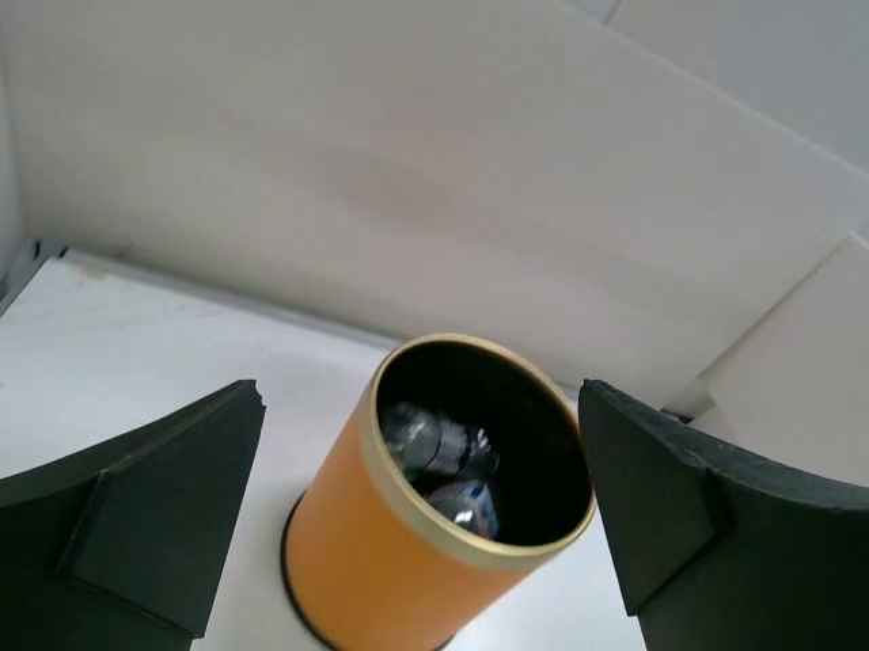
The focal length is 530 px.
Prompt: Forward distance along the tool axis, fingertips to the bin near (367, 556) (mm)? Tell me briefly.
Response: Approximately 47 mm.

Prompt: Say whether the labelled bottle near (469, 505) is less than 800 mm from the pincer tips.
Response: yes

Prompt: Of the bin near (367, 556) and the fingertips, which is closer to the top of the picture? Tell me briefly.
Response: The fingertips are closer to the top edge than the bin near (367, 556).

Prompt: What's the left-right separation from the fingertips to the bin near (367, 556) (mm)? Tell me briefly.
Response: 51 mm left, approximately.

